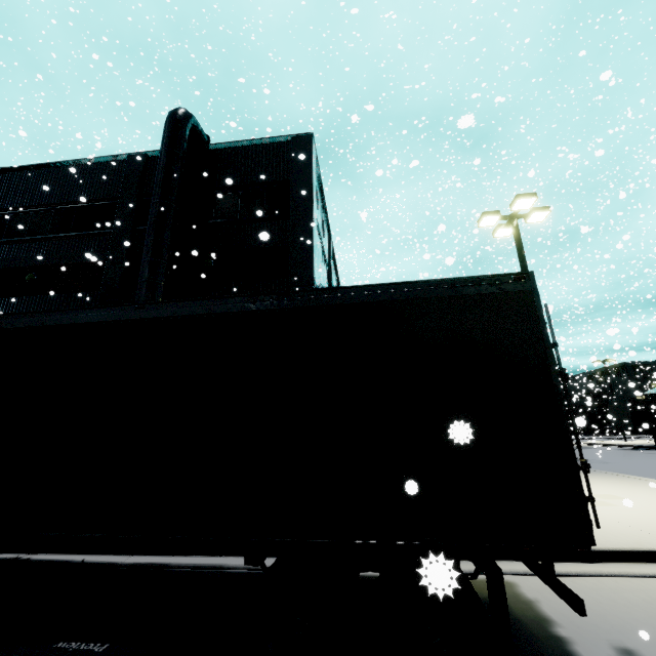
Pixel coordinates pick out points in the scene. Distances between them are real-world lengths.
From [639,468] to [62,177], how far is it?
3318 cm

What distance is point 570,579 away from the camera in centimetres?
512

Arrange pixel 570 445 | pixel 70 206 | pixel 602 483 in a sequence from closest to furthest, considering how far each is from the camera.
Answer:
pixel 570 445, pixel 602 483, pixel 70 206

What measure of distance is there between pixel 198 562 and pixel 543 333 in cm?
674

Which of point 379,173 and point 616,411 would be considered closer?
point 379,173

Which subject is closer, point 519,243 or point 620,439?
point 519,243

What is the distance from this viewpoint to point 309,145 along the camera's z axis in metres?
14.7

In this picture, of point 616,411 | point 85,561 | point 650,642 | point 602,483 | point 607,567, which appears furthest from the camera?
point 616,411

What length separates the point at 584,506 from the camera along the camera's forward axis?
3037 millimetres

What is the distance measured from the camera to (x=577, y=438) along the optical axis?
408cm

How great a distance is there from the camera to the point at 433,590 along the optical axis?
56.7 inches

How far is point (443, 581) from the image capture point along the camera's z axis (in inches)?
56.7

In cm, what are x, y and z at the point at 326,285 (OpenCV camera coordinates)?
(-9, -256, 1972)

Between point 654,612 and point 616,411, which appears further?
point 616,411

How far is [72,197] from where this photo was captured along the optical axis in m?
15.6

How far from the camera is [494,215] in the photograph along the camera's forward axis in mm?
12406

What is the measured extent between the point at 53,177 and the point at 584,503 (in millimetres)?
22428

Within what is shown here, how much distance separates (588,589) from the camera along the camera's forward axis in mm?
4801

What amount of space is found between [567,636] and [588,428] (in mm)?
81268

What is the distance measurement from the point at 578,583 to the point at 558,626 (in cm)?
153

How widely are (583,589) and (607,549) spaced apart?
50.9 inches

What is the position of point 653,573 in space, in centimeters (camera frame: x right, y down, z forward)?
(509, 384, 513)

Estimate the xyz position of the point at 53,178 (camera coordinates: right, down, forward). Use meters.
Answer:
(-13.44, -7.31, 16.08)
